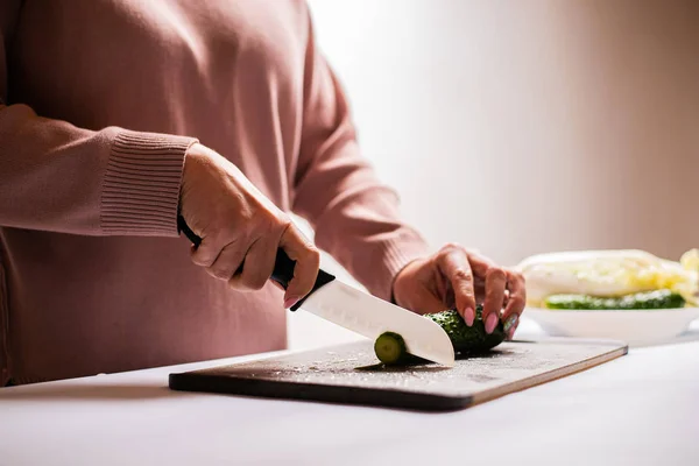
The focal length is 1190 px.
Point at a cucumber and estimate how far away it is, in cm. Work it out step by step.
Position in the image: (616, 301)
Edge pixels: (544, 303), (684, 299)
Span in the image = sqrt((684 - 544)**2 + (303 - 299)**2) = 140 px
Actual span ~ 18.4 cm
Distance from the camera = focal length * actual span / span in the image = 1190 * 18.4 / 140 = 156.4 cm
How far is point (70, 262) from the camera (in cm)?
131.0
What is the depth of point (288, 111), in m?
1.522
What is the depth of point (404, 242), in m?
1.535
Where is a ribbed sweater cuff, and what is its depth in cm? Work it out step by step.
Position in the image: (143, 184)
Edge pixels: (129, 234), (156, 134)
Span in the image = sqrt((156 - 129)**2 + (234 - 134)**2) = 104 px
Actual span ~ 9.7 cm
Distance from the camera = focal length * actual span / span in the image = 1190 * 9.7 / 104 = 111.0 cm
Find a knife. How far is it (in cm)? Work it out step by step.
Position in the image: (359, 309)
Edge pixels: (177, 225), (452, 353)
Span in the image = sqrt((452 - 177)**2 + (353 - 225)**2) = 303 px
Actual span ~ 29.8 cm
Distance from the camera = focal length * actual span / span in the image = 1190 * 29.8 / 303 = 117.0 cm
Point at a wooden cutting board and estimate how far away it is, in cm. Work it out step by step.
Position in the image: (400, 383)
Edge pixels: (169, 383), (627, 348)
Span in the image = sqrt((627 - 169)**2 + (383 - 348)**2) = 459 px
Actual span ~ 43.2 cm
Distance from the camera = focal length * actual span / span in the image = 1190 * 43.2 / 459 = 112.0 cm
